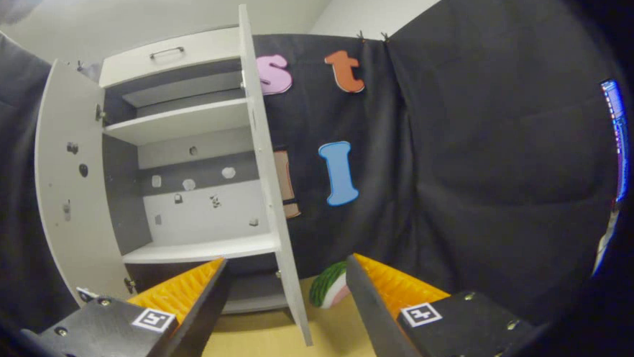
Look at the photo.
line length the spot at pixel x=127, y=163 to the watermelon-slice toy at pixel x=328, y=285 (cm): 88.9
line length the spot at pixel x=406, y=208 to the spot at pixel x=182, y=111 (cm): 118.1
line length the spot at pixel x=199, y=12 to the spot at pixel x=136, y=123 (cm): 211.6
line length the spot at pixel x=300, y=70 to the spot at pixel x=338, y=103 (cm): 26.9
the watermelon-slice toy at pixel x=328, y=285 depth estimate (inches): 30.1
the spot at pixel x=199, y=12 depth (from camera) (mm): 1538
